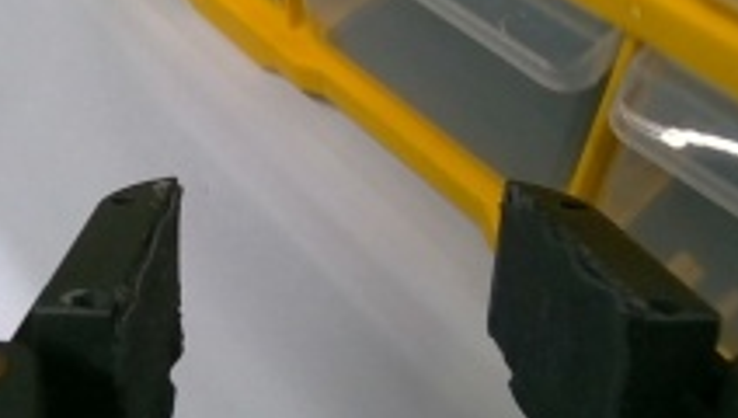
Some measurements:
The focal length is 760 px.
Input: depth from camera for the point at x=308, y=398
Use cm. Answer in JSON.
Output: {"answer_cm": 22.8}
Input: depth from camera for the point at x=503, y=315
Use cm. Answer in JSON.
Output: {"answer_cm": 11.0}
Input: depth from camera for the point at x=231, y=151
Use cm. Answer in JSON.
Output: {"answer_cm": 27.7}
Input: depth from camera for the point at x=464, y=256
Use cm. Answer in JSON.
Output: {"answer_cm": 25.2}
